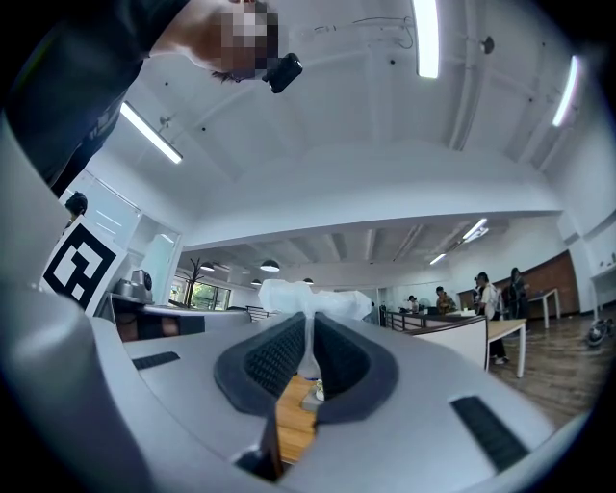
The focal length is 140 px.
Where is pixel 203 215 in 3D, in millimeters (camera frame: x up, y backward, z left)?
(656, -2815, 2361)

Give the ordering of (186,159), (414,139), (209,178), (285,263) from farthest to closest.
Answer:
(285,263) > (209,178) > (186,159) > (414,139)

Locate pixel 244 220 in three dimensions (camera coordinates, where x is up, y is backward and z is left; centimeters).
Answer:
(39.3, -221.4, 102.8)

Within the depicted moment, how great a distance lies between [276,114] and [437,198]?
8.215 ft

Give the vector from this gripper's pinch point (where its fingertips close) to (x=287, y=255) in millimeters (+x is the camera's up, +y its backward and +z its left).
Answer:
(-474, -6587, 988)

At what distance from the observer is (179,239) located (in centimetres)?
243.5

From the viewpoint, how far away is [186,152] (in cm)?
207.0

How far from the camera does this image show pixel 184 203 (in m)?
2.596

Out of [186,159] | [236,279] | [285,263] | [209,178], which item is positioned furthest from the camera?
[285,263]

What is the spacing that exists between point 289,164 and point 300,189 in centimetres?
77.4

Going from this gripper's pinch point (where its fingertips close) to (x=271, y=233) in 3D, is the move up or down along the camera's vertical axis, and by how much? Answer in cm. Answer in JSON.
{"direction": "up", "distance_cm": 20.0}

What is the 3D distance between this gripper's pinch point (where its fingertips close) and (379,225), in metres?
1.713

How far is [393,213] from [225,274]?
6.528 m

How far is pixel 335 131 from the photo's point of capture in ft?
6.456

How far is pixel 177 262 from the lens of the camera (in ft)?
7.653

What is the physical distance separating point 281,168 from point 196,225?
7.323 ft

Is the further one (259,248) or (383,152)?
(259,248)

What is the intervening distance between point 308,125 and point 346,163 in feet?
2.837

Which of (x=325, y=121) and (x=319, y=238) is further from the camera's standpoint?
(x=319, y=238)

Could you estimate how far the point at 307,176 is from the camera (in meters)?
2.153

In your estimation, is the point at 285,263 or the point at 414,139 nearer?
the point at 414,139

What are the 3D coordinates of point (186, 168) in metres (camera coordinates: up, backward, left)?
(1.651, -2.362, 2.643)

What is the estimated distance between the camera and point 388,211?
1.503 m

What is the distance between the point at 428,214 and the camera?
132.6 cm

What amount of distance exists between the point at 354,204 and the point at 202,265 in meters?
5.337

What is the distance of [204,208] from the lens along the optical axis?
9.539 feet

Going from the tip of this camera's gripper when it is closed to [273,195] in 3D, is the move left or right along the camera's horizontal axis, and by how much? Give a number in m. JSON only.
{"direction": "left", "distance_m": 0.548}
